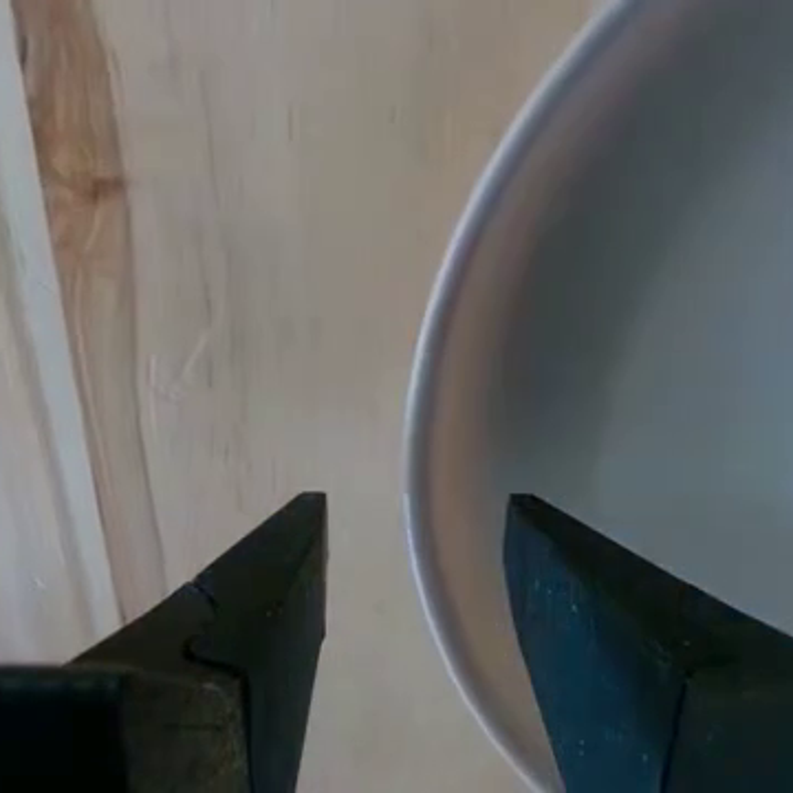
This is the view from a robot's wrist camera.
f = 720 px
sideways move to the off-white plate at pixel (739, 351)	54 mm right
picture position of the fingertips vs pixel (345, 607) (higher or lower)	higher
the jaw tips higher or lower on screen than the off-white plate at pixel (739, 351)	lower
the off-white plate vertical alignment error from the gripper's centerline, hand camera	23 mm up
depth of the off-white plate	119 mm
